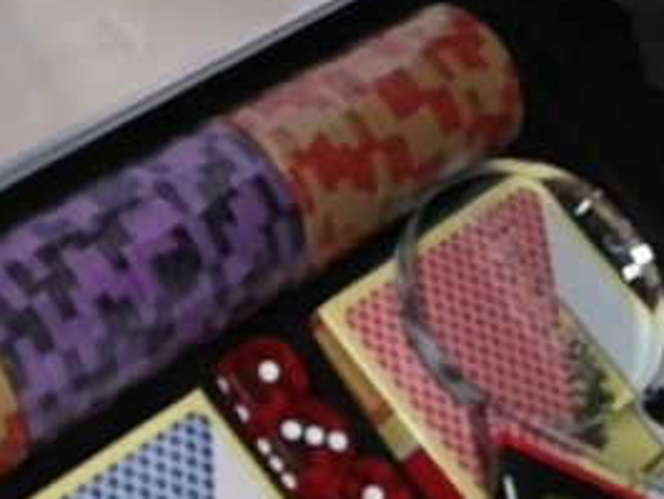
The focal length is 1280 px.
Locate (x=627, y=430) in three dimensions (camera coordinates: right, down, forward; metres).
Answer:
(0.064, 0.038, 0.272)

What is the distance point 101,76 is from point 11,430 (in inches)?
4.39

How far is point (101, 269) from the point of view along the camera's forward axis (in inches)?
9.01

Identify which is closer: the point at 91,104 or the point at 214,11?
the point at 91,104

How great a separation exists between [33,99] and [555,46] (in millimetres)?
122

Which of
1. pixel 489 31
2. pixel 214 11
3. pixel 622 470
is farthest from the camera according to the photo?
pixel 214 11

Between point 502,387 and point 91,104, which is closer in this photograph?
point 502,387

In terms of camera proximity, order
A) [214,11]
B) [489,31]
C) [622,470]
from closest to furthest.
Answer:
1. [622,470]
2. [489,31]
3. [214,11]

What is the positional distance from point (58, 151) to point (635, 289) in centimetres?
12.9

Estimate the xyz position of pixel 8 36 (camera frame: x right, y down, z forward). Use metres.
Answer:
(-0.077, -0.051, 0.297)

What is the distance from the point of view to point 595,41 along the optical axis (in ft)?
0.976

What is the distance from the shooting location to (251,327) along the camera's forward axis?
0.866ft

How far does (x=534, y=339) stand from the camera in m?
0.272

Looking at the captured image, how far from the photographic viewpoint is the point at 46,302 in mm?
222

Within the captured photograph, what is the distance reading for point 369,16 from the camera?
300 millimetres

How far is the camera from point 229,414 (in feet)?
0.816

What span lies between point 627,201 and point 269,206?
89 millimetres

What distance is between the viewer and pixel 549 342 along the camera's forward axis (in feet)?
0.893

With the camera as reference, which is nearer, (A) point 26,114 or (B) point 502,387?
(B) point 502,387

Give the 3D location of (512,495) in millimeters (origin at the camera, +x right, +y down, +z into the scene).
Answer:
(36, 49, 254)

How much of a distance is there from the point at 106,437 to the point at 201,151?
59mm

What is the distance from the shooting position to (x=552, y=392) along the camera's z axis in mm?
267

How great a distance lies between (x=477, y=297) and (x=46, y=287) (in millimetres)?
95
